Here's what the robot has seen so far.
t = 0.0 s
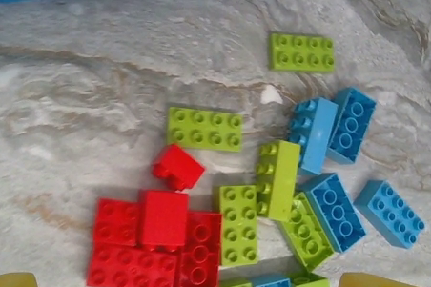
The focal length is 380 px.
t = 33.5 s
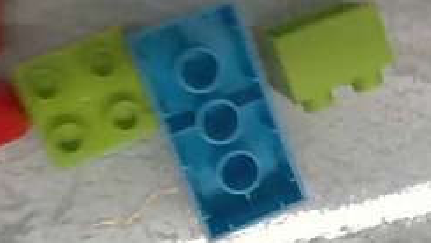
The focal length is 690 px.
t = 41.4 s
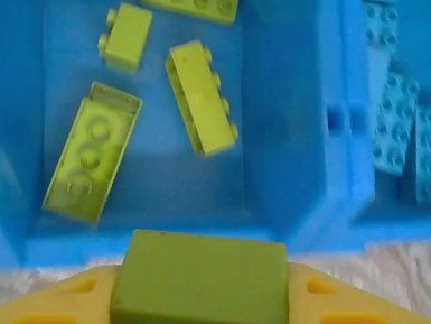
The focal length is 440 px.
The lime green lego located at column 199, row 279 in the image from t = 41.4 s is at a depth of 7.8 cm.
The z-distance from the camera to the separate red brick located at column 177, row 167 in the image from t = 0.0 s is 27.6 cm.
